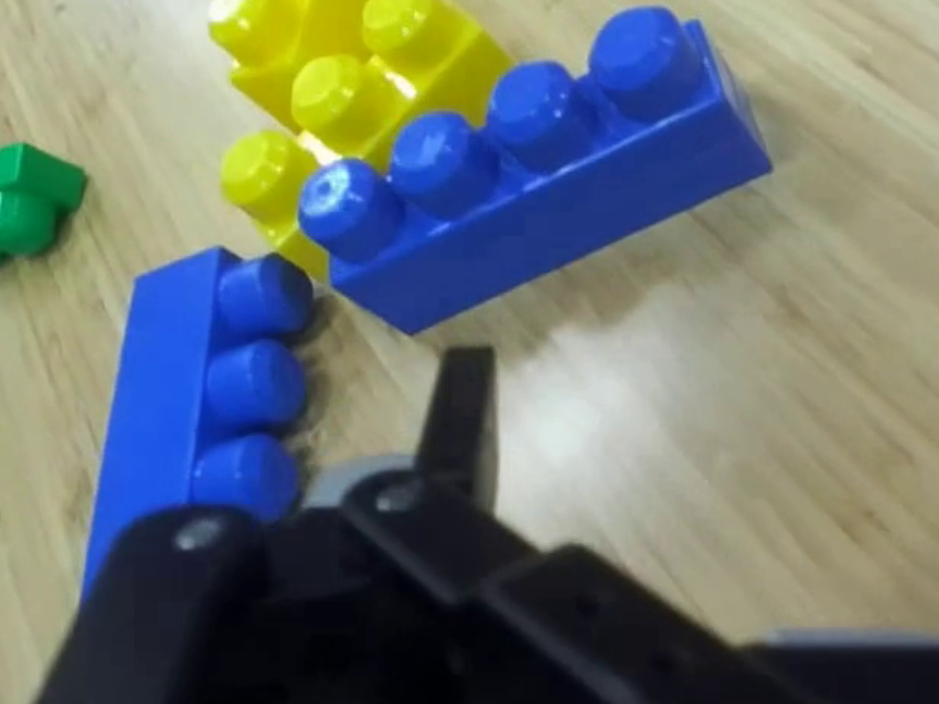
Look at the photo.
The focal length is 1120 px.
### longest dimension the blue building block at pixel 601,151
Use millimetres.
120 mm

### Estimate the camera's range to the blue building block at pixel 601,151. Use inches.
12 in

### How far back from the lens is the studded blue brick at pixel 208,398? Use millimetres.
333 mm

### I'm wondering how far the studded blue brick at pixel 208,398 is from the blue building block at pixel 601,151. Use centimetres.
14 cm

